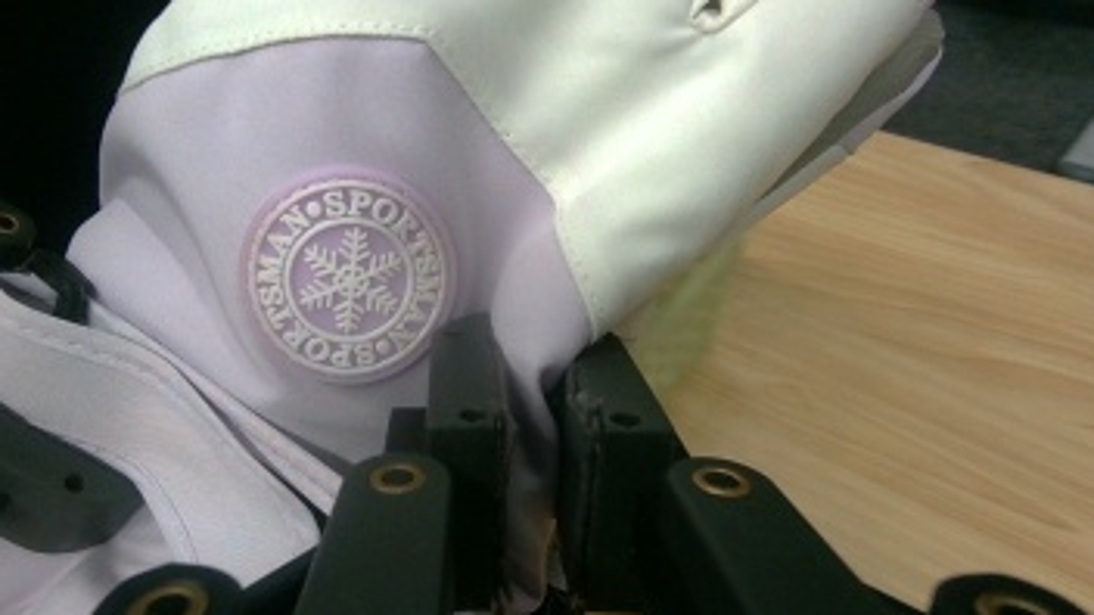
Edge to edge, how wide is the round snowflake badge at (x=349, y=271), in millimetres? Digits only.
27
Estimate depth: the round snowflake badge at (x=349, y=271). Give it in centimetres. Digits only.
9.0
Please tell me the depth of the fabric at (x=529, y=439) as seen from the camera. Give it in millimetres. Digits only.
94
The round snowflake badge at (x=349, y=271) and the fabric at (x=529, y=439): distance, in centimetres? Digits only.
3.4
